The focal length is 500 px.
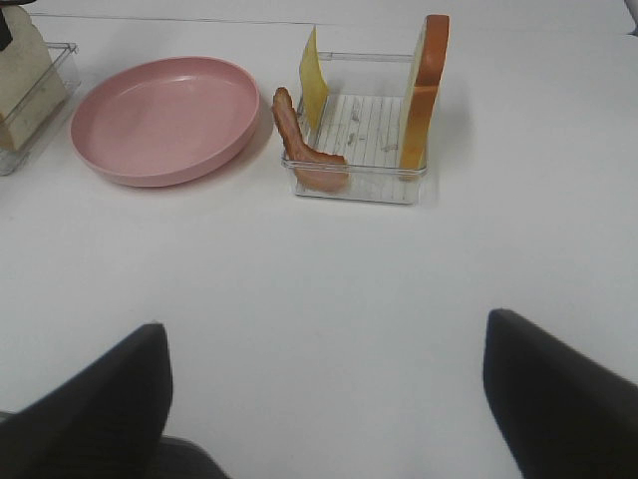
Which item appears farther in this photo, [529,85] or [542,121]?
[529,85]

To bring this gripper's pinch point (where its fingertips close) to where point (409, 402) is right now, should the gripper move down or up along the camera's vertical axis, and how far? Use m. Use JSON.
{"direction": "down", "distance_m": 0.097}

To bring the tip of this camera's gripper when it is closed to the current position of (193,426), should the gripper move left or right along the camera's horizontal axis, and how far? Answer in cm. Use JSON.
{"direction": "left", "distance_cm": 8.8}

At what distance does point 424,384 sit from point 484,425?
0.047 meters

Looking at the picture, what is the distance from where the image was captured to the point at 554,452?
0.297ft

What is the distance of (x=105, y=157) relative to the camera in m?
0.532

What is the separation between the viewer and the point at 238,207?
487 millimetres

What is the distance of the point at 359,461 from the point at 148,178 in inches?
12.41

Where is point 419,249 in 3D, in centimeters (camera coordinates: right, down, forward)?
(8.8, 2.6, 44.0)

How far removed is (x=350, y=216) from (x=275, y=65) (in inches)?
10.82

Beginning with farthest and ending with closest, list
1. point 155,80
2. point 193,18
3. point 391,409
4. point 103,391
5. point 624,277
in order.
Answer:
1. point 193,18
2. point 155,80
3. point 624,277
4. point 391,409
5. point 103,391

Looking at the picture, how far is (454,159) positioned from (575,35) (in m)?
0.295

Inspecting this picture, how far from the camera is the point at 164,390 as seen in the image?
0.115m

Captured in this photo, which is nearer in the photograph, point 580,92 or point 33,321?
point 33,321

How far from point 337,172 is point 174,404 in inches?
9.10

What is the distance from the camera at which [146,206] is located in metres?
0.493

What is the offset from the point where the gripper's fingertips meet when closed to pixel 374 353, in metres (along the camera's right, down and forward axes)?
(0.042, 0.070, 0.258)

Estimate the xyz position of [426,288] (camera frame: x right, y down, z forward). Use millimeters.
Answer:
(89, 57, 414)

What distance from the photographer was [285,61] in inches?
25.51

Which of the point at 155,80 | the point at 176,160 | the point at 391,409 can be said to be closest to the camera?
the point at 391,409

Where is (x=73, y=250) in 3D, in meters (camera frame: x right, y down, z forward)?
(-0.225, 0.028, 0.461)

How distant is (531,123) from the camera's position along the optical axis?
0.544 meters

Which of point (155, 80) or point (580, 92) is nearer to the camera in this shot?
point (580, 92)

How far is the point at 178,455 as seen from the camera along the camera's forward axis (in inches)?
13.35

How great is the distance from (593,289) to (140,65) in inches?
21.12

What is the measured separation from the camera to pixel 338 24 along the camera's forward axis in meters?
0.701

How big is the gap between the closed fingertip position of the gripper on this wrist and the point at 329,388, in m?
0.259
